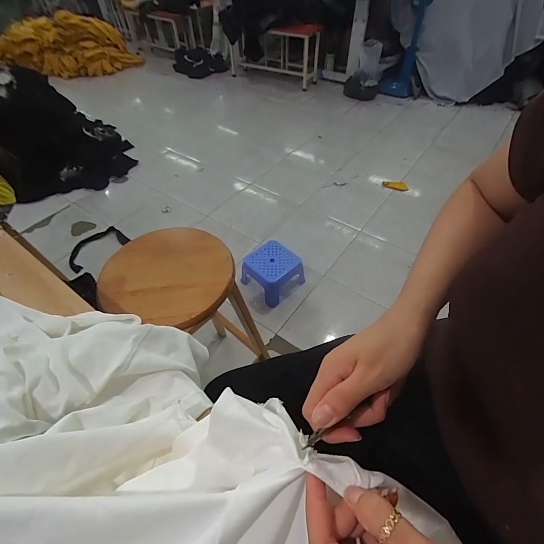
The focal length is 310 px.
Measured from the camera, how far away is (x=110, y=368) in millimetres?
371

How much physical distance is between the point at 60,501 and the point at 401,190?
7.058ft

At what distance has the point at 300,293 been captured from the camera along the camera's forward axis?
1452mm

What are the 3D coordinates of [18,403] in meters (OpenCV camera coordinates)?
(-0.252, 0.130, 0.308)

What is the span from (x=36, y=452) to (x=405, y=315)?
332 mm

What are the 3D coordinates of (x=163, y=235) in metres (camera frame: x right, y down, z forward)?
(-0.257, -0.086, 0.733)

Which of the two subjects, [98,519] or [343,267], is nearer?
[98,519]

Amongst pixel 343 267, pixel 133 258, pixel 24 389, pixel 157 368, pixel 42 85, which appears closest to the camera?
pixel 24 389

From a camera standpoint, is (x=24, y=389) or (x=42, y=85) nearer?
(x=24, y=389)

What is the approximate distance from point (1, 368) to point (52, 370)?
0.045 meters

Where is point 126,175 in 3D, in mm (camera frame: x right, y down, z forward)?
(-1003, -668, 2146)

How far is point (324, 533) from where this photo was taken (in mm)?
185

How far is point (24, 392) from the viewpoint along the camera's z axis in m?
0.319

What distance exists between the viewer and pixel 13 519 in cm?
22.3

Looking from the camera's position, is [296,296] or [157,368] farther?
[296,296]

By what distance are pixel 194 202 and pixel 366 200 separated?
107.1 centimetres

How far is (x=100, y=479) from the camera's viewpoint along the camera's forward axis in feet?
0.953

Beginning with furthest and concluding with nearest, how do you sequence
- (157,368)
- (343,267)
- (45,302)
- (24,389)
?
1. (343,267)
2. (45,302)
3. (157,368)
4. (24,389)

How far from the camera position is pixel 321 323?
1.354m

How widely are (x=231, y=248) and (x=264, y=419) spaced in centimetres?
146.1

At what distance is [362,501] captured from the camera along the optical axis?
7.41 inches

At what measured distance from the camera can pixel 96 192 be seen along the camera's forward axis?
80.94 inches

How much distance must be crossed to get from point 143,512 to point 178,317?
1.253 feet
